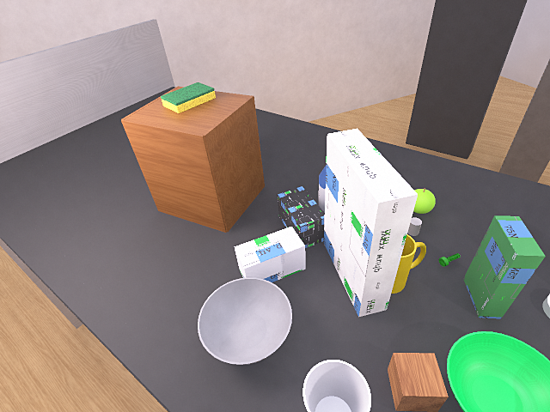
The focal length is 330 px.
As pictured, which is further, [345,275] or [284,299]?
[345,275]

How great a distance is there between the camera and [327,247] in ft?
2.410

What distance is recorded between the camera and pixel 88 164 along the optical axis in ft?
3.645

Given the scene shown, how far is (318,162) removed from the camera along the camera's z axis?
1.016 meters

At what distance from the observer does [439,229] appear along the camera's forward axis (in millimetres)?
769

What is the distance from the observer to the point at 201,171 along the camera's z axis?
70.7 centimetres

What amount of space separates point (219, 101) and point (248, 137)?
0.106 metres

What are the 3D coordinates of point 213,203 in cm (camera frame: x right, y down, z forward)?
(-14.2, -0.5, 76.1)

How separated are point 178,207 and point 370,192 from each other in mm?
543

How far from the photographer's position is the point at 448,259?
2.246 feet

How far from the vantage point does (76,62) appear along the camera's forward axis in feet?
4.071

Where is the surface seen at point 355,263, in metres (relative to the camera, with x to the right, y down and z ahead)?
(0.140, 0.100, 0.572)

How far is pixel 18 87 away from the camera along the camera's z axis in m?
1.127

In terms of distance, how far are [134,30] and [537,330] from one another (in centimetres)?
162.0

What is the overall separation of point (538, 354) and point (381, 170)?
14.33 inches

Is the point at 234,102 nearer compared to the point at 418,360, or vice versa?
the point at 418,360

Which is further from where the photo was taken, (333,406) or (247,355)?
(247,355)
